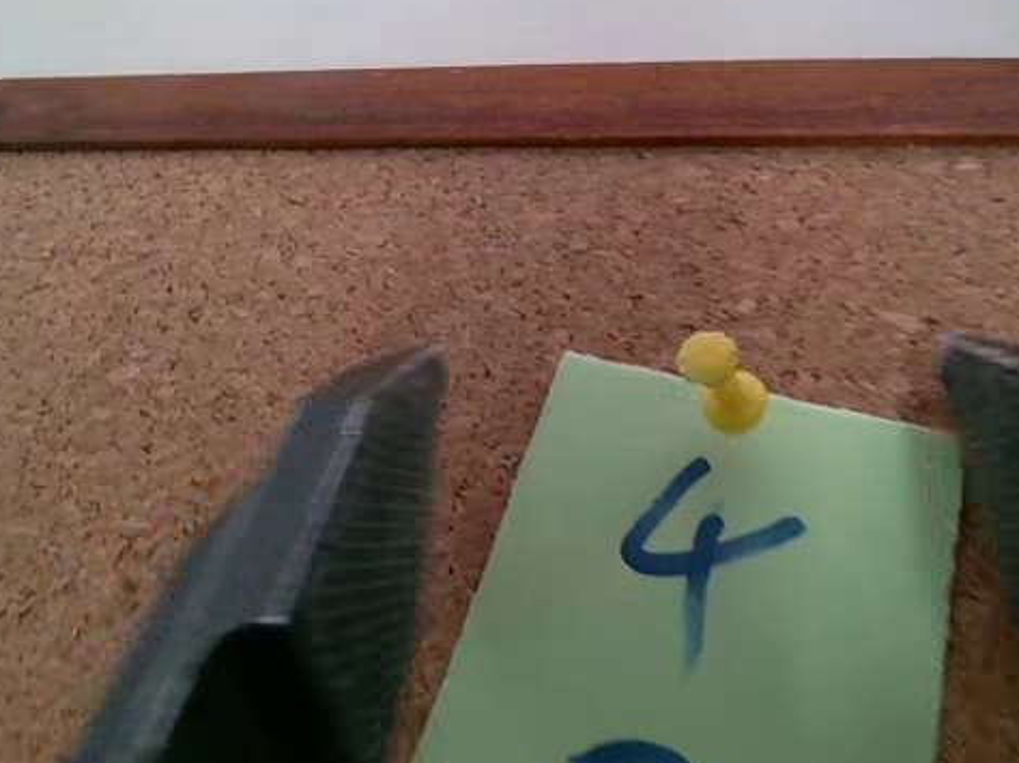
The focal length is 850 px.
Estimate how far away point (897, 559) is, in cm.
9.7
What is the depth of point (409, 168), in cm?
14.0
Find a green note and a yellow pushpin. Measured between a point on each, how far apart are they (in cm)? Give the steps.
Green note: at (798, 701), depth ~ 8.9 cm
Yellow pushpin: at (708, 357), depth ~ 9.7 cm
Gap in the image plane ~ 3.8 cm
Depth gap = 9.7 - 8.9 = 0.8 cm
Total distance = sqrt(gap in the image plane**2 + depth gap**2) = sqrt(3.8**2 + 0.8**2) = 3.9 cm
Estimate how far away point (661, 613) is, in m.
0.096
